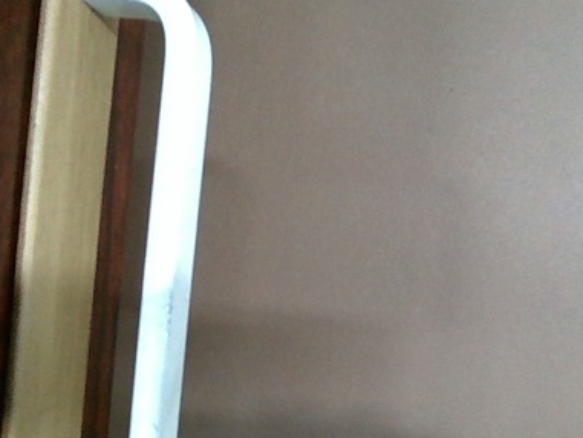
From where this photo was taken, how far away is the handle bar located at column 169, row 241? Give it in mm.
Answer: 138
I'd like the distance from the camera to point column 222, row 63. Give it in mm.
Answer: 307
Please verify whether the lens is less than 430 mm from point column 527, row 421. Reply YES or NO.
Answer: YES
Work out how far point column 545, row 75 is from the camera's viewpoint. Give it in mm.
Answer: 264
